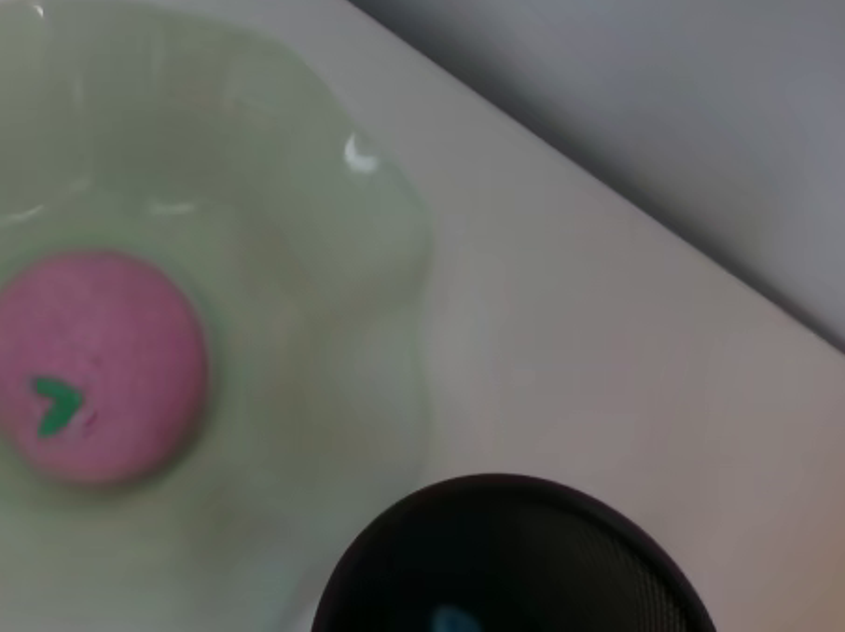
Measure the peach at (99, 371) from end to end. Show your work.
Physical size: about 6.8 cm
Edges: (9, 281), (178, 450)
Size in pixels = sqrt((178 - 9)^2 + (450 - 281)^2) = 239 px
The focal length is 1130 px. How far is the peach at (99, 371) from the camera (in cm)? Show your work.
Depth = focal length * physical size / size in pixels = 1130 * 6.8 / 239 = 32.2 cm
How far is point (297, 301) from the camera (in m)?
0.367
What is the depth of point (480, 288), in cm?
37.7
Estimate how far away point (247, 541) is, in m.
0.330
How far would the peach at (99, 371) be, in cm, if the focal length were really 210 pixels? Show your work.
Depth = focal length * physical size / size in pixels = 210 * 6.8 / 239 = 6.0 cm
